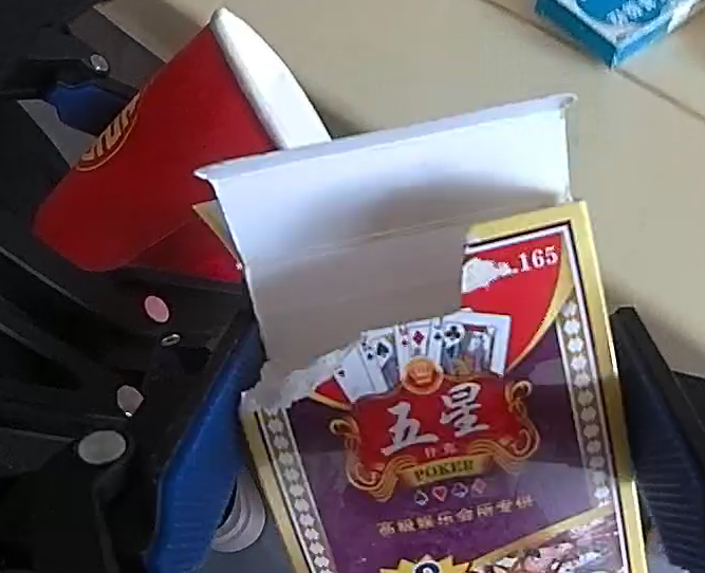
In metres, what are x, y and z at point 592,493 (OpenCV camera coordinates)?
(0.038, 0.035, 0.099)

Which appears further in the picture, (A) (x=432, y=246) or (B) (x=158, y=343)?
(B) (x=158, y=343)

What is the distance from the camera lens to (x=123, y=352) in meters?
0.143

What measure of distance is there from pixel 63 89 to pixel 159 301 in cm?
7.4

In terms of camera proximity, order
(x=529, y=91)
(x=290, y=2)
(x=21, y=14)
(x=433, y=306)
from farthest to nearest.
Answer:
1. (x=290, y=2)
2. (x=529, y=91)
3. (x=433, y=306)
4. (x=21, y=14)

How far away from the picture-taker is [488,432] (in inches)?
3.93

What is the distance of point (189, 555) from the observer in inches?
3.27

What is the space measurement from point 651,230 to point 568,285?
218 mm

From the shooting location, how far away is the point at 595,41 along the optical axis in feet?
1.032

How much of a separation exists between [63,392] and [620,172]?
0.882 ft

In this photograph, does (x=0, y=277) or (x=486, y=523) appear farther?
(x=0, y=277)

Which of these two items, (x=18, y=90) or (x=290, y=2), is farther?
(x=290, y=2)

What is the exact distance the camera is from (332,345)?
10.5cm

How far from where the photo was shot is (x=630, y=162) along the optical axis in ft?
0.977

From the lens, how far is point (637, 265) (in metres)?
0.276

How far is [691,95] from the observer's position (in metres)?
0.312

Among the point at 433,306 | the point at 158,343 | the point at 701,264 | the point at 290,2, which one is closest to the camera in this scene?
the point at 433,306

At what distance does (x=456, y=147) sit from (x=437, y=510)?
0.195ft

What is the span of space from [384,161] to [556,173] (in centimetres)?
2.8

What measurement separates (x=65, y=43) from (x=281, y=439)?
0.453 feet

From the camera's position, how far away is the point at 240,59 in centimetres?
15.8

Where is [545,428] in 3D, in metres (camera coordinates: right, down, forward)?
(0.030, 0.023, 0.098)

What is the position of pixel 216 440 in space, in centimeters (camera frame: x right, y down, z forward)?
(-2.1, 2.4, 9.6)
